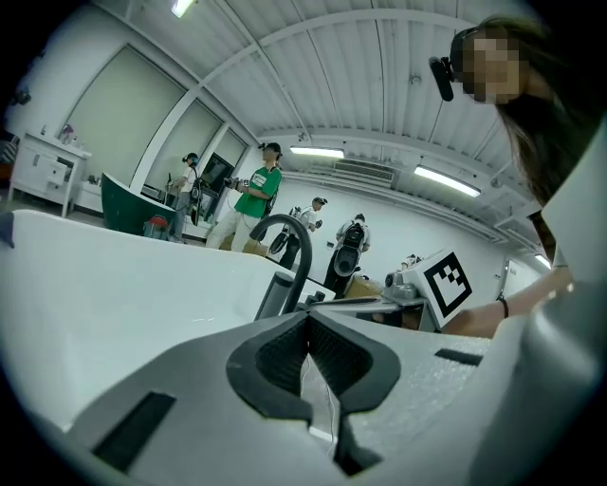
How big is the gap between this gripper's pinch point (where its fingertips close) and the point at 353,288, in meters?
2.55

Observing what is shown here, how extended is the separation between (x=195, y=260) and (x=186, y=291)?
0.20 metres

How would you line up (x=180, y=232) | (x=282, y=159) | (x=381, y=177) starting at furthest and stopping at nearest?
(x=282, y=159)
(x=381, y=177)
(x=180, y=232)

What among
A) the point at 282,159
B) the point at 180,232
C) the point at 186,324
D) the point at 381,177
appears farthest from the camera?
the point at 282,159

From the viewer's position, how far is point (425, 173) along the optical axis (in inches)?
69.93

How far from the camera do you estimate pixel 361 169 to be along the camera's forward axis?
9.097 ft

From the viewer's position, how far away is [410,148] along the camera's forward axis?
5.488ft

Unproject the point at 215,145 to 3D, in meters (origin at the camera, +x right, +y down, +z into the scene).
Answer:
(-1.909, -2.039, 2.460)

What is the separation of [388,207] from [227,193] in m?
3.98

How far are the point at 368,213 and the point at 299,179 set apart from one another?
2314 mm

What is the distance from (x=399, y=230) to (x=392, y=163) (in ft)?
5.02

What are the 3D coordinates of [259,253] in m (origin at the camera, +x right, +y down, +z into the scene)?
(-0.979, 0.283, 3.004)

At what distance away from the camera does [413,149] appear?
1649mm

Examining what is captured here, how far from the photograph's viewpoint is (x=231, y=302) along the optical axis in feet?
3.28

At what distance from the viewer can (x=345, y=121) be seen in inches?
77.64

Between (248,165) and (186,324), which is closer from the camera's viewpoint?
(186,324)

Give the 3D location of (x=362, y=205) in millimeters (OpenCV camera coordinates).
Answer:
(1481, -905, 3484)

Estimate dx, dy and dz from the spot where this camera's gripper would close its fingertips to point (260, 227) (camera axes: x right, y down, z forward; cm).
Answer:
(-12.7, -8.9, 26.3)

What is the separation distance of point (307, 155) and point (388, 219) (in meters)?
2.57

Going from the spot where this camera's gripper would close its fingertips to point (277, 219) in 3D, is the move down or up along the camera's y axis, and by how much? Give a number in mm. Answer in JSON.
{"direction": "up", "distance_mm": 106}

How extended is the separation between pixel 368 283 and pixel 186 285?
2.62m

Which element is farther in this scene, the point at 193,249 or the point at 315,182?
the point at 315,182

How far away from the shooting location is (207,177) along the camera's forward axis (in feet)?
8.97

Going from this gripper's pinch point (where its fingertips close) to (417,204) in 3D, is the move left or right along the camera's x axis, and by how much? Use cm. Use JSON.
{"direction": "right", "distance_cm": 248.4}

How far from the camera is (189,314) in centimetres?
68.6

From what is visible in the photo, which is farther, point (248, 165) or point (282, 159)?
point (282, 159)

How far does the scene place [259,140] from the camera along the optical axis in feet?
10.15
